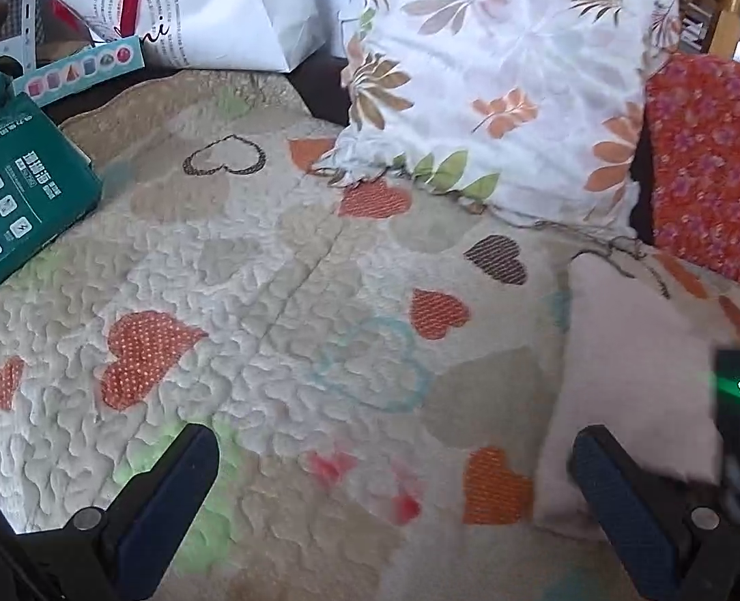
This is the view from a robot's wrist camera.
Relative to the camera, point (488, 336) sits at a depth of 36.8 cm.
The depth of point (93, 88) minus the depth of point (135, 215) comes out to 6.2 cm.
Of point (465, 584) and point (593, 204), the one with the larger depth is point (593, 204).
Comparing how far point (314, 587) and point (579, 60) are from the camera, the nearer is point (314, 587).
